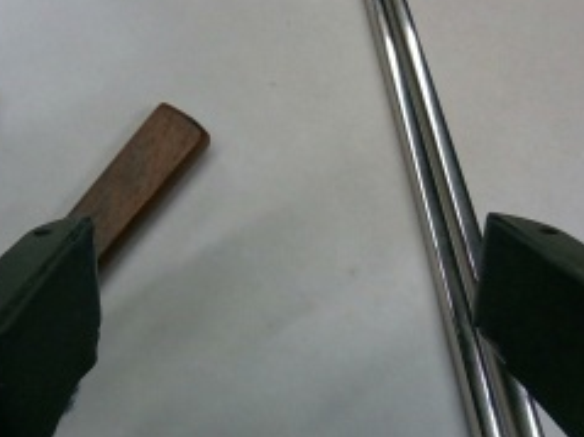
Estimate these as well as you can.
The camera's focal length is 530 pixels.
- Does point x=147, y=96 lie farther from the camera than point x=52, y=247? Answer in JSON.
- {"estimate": true}
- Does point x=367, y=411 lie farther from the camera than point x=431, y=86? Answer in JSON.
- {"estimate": false}
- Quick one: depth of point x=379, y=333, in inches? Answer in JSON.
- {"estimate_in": 5.5}
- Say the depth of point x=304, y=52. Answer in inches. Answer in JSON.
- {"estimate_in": 6.0}
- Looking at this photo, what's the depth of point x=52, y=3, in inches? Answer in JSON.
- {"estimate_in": 5.6}
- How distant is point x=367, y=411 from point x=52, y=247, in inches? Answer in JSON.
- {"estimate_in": 3.5}
